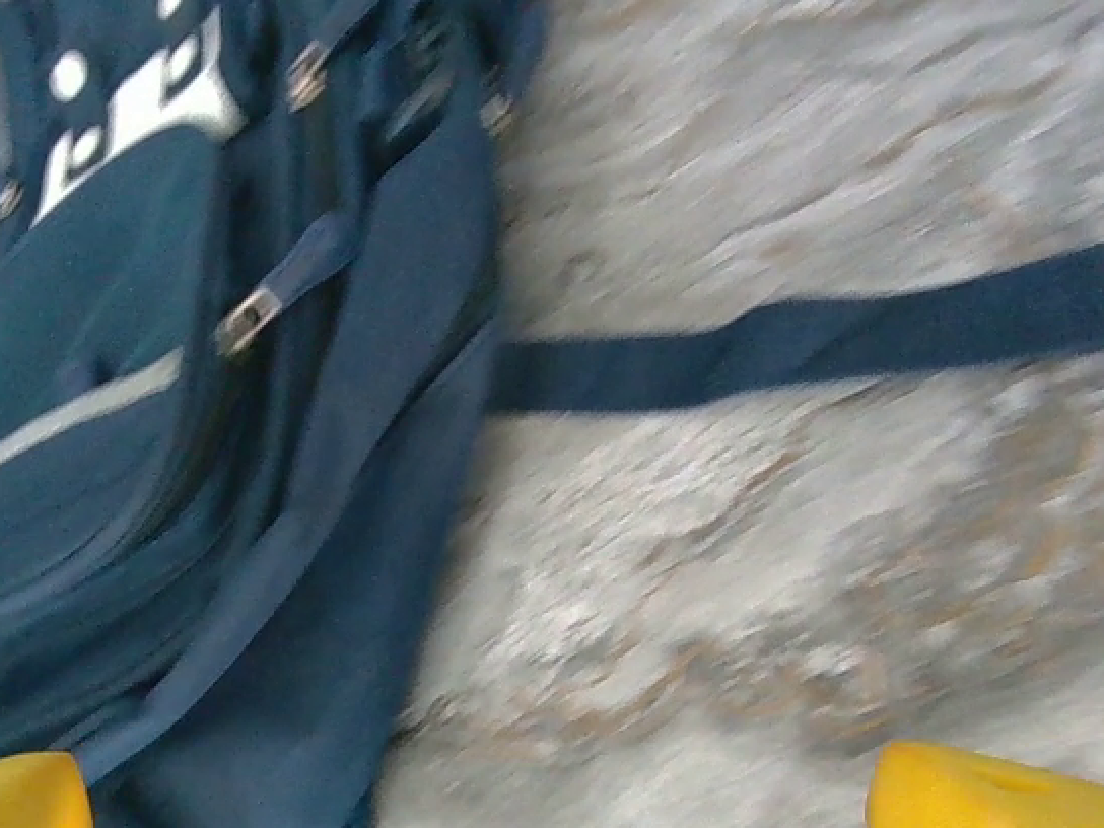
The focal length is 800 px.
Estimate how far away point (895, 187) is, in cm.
20.1
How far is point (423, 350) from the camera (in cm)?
20.4
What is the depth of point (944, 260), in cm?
19.1
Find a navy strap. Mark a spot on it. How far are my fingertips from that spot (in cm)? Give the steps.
Where the fingertips would meet: at (480, 788), depth ~ 9.3 cm
Navy strap: at (1048, 309), depth ~ 17.6 cm
Ahead = object depth - fingertip depth = 17.6 - 9.3 = 8.3 cm
Right of the fingertips ~ 12.8 cm
Down from the fingertips ~ -7.6 cm
Straight-line distance = sqrt(ahead**2 + right**2 + down**2) = sqrt(8.3**2 + 12.8**2 + (-7.6)**2) = 17.0 cm
